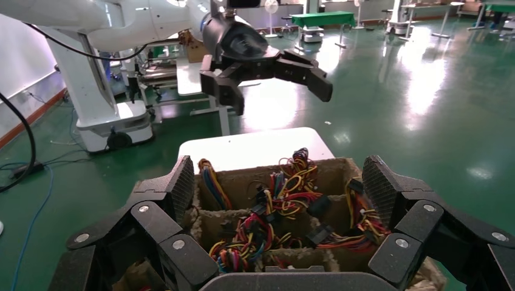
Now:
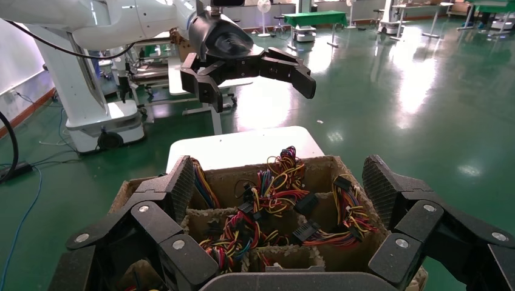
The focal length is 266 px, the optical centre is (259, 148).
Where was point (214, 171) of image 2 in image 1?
[226, 172]
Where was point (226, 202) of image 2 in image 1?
[238, 204]
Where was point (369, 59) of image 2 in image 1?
[377, 59]
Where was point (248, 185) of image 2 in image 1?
[261, 187]
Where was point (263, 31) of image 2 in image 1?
[270, 31]
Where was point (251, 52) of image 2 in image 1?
[267, 54]
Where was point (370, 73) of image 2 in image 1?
[378, 74]
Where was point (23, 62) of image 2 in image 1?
[36, 63]
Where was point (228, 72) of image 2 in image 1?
[244, 74]
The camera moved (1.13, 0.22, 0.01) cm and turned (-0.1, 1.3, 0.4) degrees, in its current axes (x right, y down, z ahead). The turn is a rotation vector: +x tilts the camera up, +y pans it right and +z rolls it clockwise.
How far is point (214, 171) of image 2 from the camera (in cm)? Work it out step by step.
Same point in image 1: (226, 172)
Lens distortion: small
Without the rotation = (226, 172) rotated by (0.1, -1.3, -0.4) degrees = (220, 172)
Disparity in x = 220 − 214 = 6 px, too small to triangulate
Depth by eye ≈ 48.6 cm
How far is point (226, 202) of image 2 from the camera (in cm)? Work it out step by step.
Same point in image 1: (238, 204)
Lens distortion: small
Without the rotation = (238, 204) rotated by (0.1, -1.3, -0.4) degrees = (232, 204)
Disparity in x = 232 − 226 = 6 px, too small to triangulate
Depth by eye ≈ 49.3 cm
